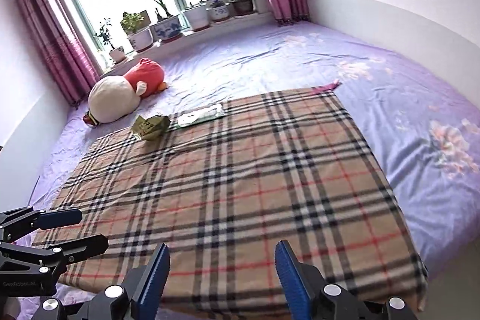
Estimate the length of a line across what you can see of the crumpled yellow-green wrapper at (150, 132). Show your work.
True size ≈ 4.4 cm
Edge pixels: (150, 117), (150, 141)
Apparent size = 141 − 117 = 24 px
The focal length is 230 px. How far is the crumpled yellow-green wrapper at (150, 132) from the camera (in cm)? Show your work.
Depth = focal length × true size ÷ apparent size = 230 × 4.4 ÷ 24 = 42.2 cm
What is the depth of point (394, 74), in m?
0.748
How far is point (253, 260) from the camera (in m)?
0.203
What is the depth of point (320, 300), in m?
0.075
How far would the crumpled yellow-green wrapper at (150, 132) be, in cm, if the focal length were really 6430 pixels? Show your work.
Depth = focal length × true size ÷ apparent size = 6430 × 4.4 ÷ 24 = 1178.8 cm
